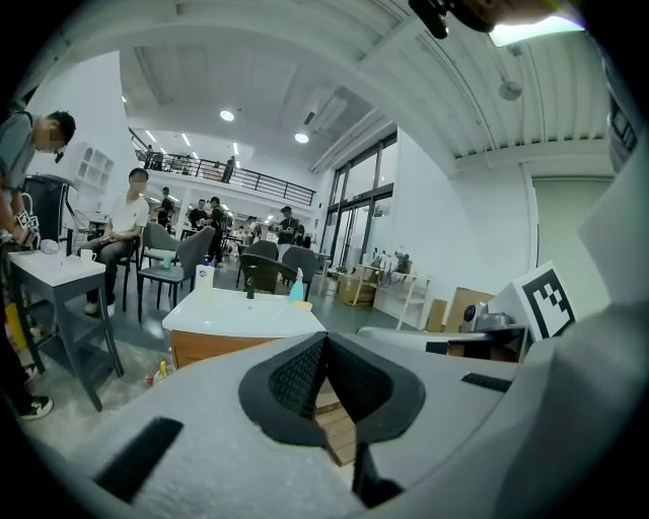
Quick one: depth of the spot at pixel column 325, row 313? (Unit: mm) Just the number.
1961
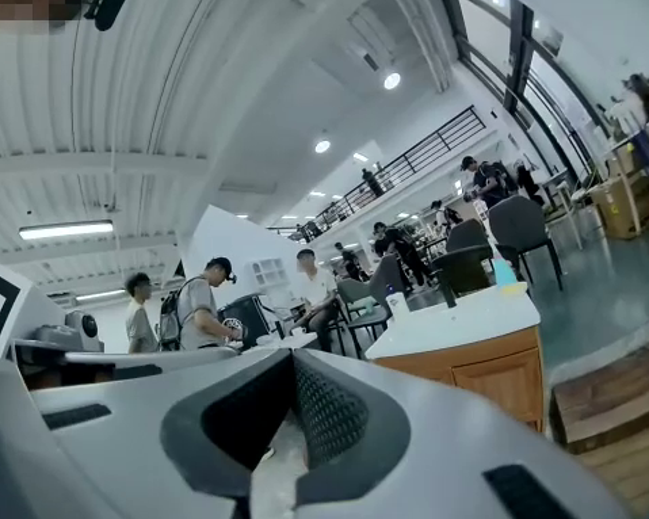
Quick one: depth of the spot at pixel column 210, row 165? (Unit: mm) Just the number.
1883
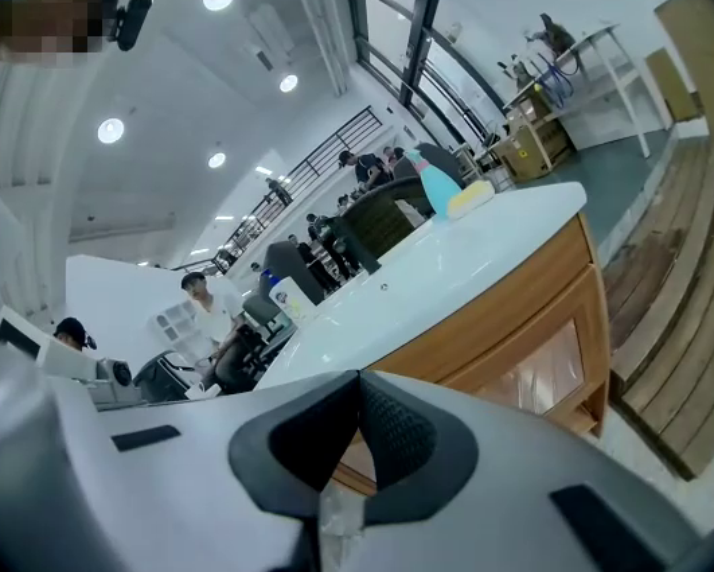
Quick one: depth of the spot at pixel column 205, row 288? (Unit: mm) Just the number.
1476
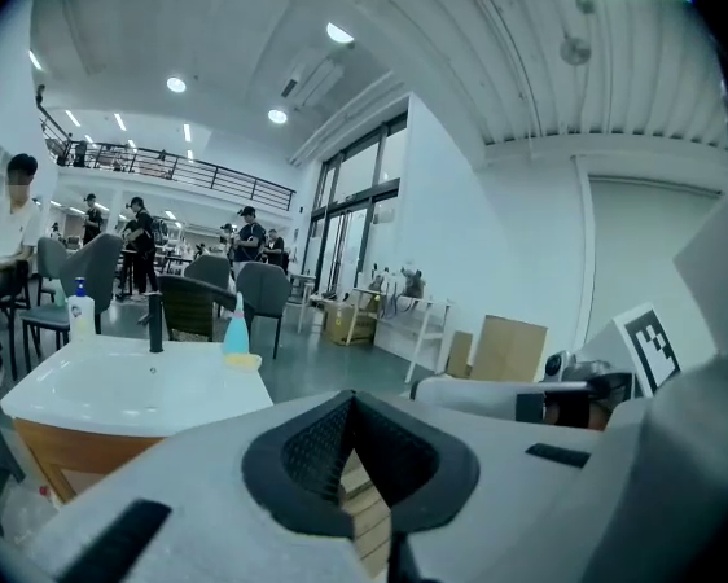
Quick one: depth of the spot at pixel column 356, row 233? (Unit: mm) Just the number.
3915
